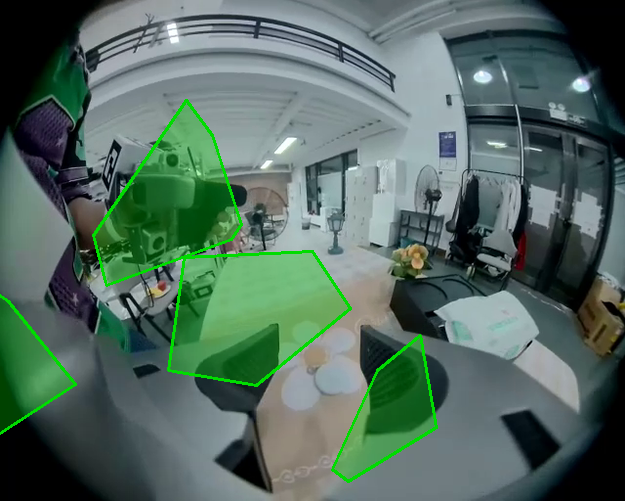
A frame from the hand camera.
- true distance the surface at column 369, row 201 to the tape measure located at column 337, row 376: 331 centimeters.
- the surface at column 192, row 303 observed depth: 150 centimeters.
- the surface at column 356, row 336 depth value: 28 centimeters.
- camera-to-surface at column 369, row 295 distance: 40 centimeters.
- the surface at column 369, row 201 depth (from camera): 300 centimeters.
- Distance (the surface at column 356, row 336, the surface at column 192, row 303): 208 centimeters.
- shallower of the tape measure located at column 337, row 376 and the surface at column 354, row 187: The tape measure located at column 337, row 376.
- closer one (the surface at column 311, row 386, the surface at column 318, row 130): The surface at column 311, row 386.
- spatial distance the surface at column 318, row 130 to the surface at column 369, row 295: 427 centimeters.
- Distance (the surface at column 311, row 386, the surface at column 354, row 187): 368 centimeters.
